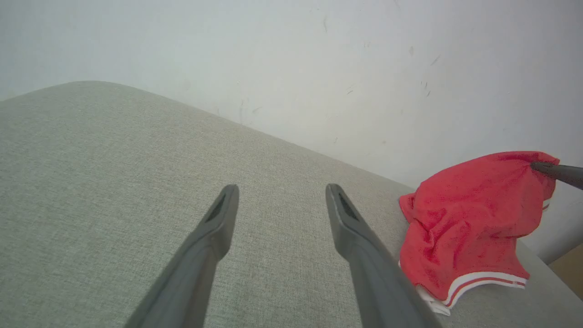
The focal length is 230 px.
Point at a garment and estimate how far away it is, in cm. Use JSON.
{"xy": [472, 208], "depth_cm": 27.6}
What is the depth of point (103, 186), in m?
0.206
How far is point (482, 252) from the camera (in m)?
0.272
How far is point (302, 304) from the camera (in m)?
0.184
